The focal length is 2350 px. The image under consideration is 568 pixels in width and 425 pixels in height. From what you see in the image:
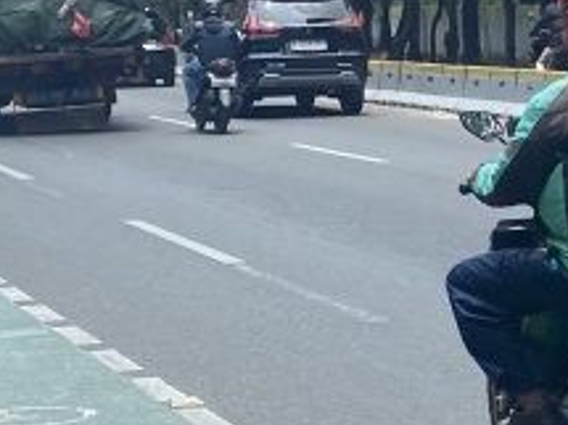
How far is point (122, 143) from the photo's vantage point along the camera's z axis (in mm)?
27335

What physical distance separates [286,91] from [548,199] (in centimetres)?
2575

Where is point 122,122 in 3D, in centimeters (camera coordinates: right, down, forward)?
(-217, -121, 3219)

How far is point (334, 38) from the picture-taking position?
32.6 meters

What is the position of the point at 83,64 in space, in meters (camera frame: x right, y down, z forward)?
(-2.52, -1.86, 30.05)

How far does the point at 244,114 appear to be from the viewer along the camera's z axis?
33.7 metres

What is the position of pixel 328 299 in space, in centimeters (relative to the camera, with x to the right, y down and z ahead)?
(25, 48, 1291)

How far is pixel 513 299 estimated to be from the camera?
6.96 meters

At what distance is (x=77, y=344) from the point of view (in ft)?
37.7

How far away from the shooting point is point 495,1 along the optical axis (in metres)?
68.7

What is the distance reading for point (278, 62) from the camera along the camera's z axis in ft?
105

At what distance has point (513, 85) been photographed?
110 feet

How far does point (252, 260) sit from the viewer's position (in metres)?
14.9
